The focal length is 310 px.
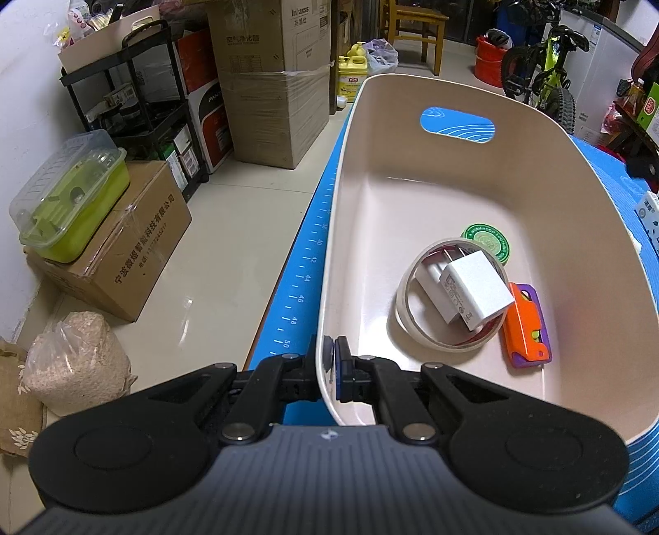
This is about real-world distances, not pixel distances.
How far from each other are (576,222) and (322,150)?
1.045 meters

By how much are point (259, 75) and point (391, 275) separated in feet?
2.693

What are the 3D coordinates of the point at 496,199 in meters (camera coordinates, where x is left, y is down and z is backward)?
(-0.191, -0.081, -0.310)

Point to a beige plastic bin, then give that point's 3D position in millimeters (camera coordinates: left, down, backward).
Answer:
(555, 230), at (-209, -37, -228)

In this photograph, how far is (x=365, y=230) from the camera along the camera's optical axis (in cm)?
28.1

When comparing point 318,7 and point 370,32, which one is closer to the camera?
point 318,7

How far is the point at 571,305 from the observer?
195 millimetres

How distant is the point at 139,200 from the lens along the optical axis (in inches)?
25.90

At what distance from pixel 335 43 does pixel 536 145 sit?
1.093 m

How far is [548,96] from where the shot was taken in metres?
0.626

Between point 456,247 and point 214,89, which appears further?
point 214,89

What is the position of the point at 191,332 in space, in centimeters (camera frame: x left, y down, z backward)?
(35.4, 16.0, -70.8)

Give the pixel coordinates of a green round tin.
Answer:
[489, 243]

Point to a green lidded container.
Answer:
(69,202)

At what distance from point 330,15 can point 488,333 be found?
1.184 m

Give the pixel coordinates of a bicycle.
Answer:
[543, 69]

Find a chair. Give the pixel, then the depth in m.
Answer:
(416, 29), 1.676 m

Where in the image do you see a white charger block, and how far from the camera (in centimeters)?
[473, 294], 18.5 centimeters

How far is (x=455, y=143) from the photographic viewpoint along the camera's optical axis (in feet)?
0.956

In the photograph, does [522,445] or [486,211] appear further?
[486,211]

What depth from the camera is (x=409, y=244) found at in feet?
0.906

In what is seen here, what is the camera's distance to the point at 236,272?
0.810m

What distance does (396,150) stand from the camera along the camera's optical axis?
305 millimetres
